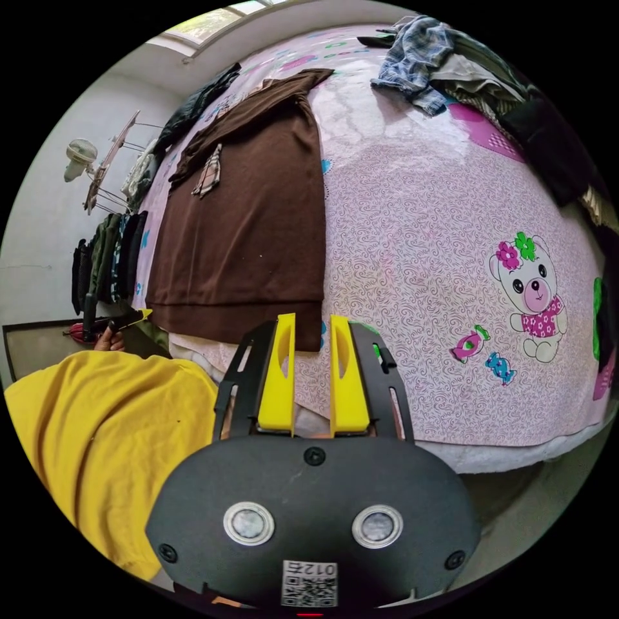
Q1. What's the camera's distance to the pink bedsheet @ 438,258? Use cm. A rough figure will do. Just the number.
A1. 16

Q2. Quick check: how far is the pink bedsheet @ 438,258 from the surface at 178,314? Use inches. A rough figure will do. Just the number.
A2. 19

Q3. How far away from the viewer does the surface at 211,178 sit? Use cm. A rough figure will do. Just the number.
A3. 28

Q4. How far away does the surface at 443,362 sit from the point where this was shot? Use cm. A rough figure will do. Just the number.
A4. 16

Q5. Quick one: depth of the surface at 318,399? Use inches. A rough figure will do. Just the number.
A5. 9

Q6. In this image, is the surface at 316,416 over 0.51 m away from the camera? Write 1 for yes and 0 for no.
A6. 0

